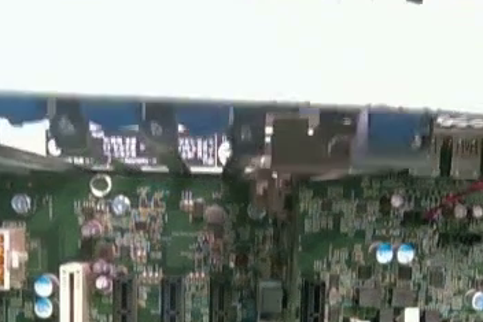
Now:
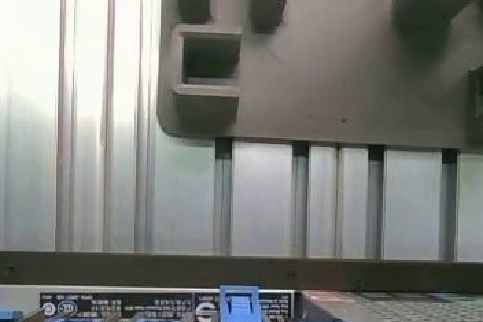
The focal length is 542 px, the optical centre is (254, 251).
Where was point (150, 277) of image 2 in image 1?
hidden
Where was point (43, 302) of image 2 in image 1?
hidden
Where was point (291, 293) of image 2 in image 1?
hidden
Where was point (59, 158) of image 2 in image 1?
out of view
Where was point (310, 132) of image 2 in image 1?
out of view
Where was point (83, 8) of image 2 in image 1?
out of view
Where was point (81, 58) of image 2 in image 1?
out of view
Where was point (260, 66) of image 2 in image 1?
out of view
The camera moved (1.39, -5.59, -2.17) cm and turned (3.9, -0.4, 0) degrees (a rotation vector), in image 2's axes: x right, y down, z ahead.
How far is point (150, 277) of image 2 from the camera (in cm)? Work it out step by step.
In image 1: hidden, so can't triangulate
Depth by eye: about 26.0 cm
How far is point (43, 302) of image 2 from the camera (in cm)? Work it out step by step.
In image 1: hidden, so can't triangulate
Depth by eye: about 25.5 cm
